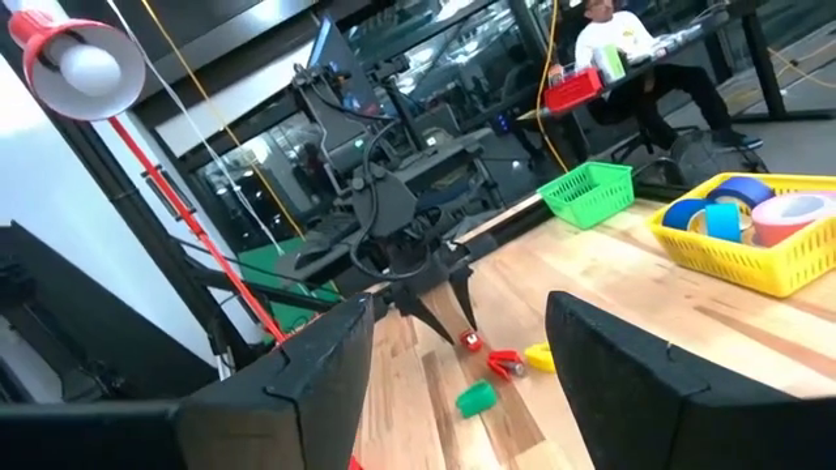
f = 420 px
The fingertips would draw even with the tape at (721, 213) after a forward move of 0.27 meters.
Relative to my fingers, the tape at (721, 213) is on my right.
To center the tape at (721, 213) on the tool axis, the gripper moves 0.26 meters right and 0.06 meters down.
